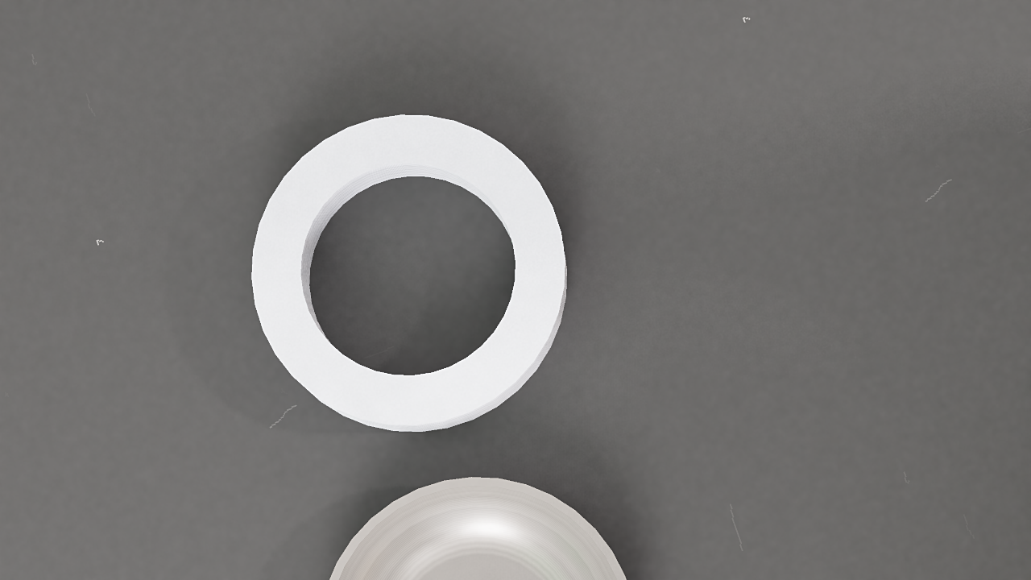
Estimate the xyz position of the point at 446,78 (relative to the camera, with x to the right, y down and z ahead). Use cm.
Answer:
(-2.5, -7.7, 94.4)

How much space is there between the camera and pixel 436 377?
2.963ft

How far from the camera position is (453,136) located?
3.005 ft

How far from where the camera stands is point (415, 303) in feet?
3.057

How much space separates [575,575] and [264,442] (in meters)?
0.122

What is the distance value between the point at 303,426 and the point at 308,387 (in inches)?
1.06

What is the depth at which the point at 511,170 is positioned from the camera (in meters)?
0.913

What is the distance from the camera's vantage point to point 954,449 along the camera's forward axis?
0.914 meters

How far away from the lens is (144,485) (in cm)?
92.6

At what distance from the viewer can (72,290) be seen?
93.9 centimetres

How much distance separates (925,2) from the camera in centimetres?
94.0

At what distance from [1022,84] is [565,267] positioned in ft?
0.592

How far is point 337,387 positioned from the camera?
2.967 ft

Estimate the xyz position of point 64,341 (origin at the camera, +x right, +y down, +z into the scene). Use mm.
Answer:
(-164, 19, 936)

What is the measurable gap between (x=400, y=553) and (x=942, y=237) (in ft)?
0.736

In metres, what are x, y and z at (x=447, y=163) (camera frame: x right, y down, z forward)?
(-0.024, -0.045, 0.915)

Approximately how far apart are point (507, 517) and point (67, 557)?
159 mm

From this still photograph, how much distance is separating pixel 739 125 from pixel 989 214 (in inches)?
3.74
